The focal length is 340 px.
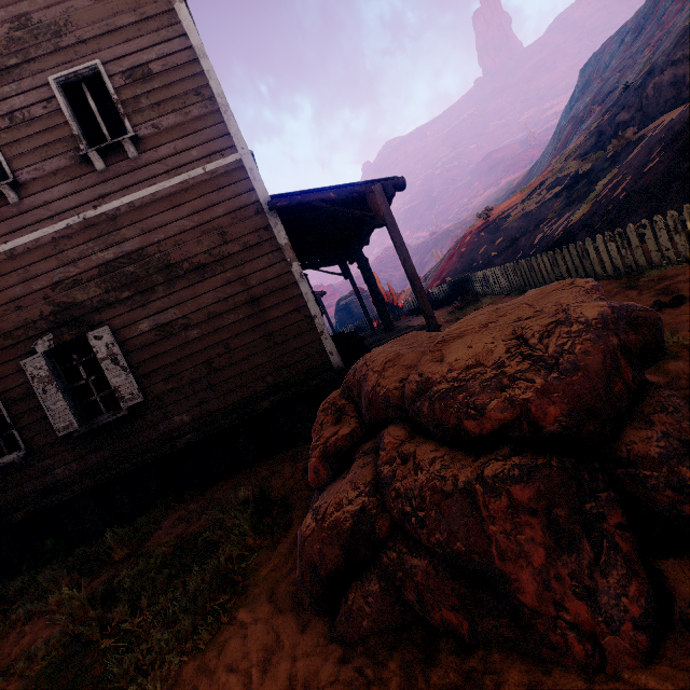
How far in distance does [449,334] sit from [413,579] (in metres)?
1.52

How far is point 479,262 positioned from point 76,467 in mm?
19447

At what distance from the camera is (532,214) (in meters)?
18.5

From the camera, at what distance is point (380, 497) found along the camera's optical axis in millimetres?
2186

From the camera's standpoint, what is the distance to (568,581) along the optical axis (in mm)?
1512

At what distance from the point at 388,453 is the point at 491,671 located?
110 cm

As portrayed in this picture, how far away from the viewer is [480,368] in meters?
1.98

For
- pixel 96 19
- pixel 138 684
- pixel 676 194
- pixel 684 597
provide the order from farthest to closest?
1. pixel 676 194
2. pixel 96 19
3. pixel 138 684
4. pixel 684 597

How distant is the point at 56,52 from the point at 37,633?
8081 mm

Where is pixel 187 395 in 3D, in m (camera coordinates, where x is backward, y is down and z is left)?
(-5.92, 0.86, 2.71)

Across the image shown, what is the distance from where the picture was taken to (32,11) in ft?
18.0

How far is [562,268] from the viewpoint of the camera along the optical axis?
8805 millimetres

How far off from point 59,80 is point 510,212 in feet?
69.1

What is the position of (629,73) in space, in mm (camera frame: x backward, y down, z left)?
(-27484, -21601, -22632)

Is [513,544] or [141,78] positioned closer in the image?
[513,544]

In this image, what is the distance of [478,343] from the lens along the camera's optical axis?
2146 mm

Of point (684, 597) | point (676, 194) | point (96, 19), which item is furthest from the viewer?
point (676, 194)

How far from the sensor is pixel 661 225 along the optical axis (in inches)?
245

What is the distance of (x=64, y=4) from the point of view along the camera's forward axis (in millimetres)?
5531

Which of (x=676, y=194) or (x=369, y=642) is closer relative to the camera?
(x=369, y=642)

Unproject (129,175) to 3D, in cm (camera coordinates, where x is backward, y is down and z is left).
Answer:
(-571, -281, 356)

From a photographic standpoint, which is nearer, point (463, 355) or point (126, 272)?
point (463, 355)

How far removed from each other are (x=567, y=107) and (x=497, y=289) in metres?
68.8
